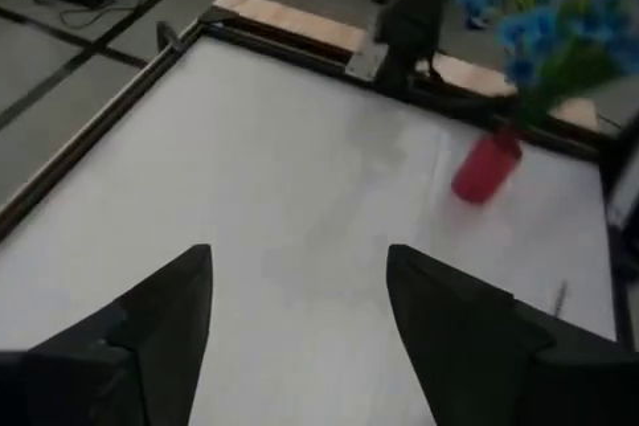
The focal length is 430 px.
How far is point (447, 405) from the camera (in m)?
0.079
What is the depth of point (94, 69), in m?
2.114
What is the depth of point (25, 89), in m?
1.985
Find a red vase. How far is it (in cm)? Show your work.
Location: (494, 156)
Edges: (462, 199), (513, 131)
Span in pixels = √((513 - 462)² + (199 - 131)²) = 85 px
Real span ≈ 12.1 cm
Distance = focal length × real span / span in pixels = 430 × 12.1 / 85 = 61.2 cm
